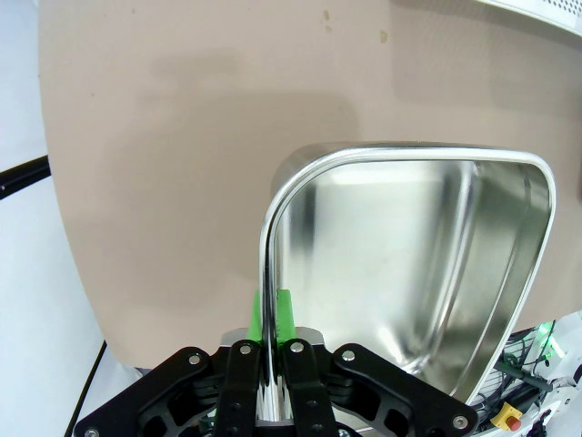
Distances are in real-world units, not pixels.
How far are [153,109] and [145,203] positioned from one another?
0.329 ft

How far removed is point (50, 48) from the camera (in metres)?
0.261

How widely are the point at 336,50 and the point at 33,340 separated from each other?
96.5 cm

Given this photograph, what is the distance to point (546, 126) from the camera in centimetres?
29.7

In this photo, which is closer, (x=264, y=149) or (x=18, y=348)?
(x=264, y=149)

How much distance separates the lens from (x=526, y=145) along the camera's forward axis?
0.308m

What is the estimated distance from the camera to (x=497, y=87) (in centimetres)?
28.5

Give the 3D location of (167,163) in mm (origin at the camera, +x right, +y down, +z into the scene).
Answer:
(-118, -63, 318)

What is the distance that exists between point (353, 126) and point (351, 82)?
43 mm

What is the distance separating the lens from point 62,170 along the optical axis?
316mm

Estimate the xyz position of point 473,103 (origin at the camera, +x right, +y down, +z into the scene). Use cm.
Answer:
(20.0, -12.9, 29.3)

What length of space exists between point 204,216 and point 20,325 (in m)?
0.699

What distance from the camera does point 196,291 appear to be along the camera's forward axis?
377 mm

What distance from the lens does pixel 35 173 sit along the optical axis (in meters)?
0.525

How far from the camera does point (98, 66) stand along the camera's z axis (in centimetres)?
27.5

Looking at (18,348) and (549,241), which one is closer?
(549,241)

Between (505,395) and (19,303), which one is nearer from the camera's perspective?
(19,303)
